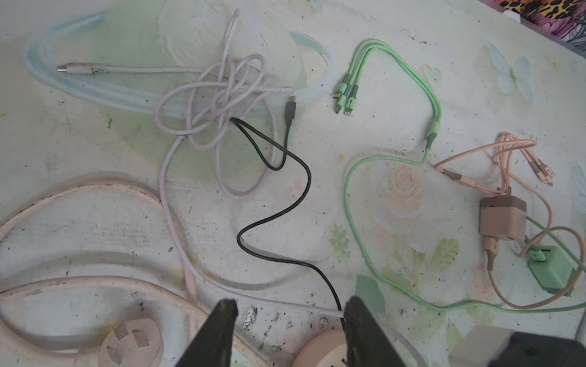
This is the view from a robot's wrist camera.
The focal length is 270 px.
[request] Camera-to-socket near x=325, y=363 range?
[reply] 23.6 cm
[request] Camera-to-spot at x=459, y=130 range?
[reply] 37.2 cm
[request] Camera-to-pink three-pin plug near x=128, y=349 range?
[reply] 18.5 cm
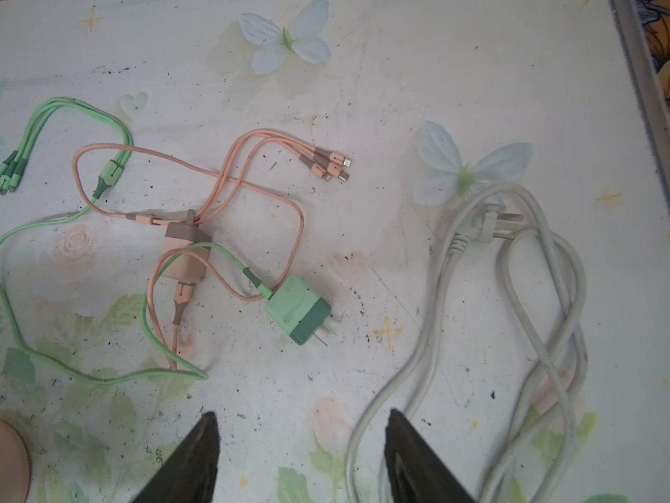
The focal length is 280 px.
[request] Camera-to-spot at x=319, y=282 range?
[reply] 26.3 cm
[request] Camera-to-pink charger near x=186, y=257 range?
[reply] 22.8 cm
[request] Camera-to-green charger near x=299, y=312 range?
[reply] 23.0 cm
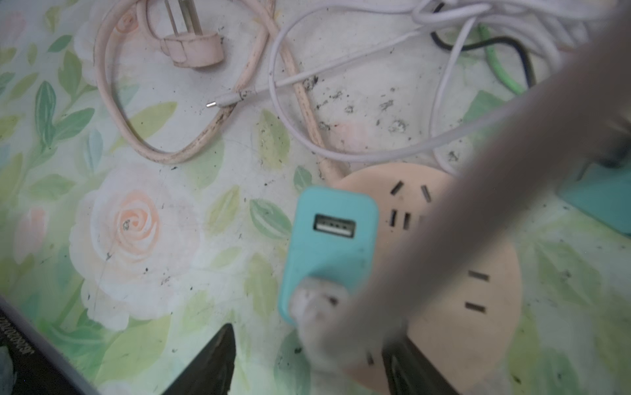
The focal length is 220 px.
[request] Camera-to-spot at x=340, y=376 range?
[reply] 12.6 cm
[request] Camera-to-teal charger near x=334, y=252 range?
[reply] 6.5 cm
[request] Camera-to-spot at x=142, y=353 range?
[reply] 14.8 cm
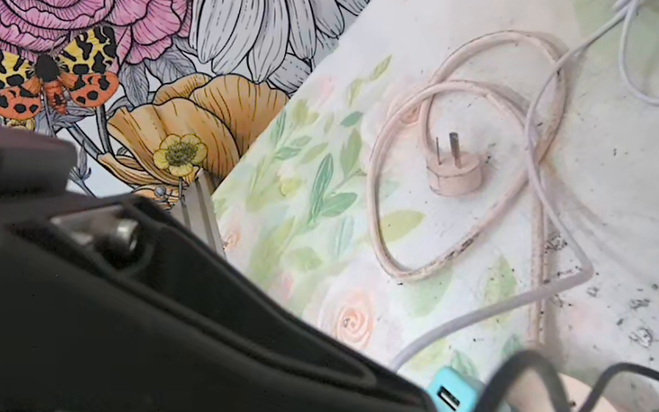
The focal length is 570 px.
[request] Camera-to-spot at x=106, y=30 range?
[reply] 60.2 cm
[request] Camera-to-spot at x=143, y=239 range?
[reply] 11.9 cm
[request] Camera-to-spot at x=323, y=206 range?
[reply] 52.1 cm
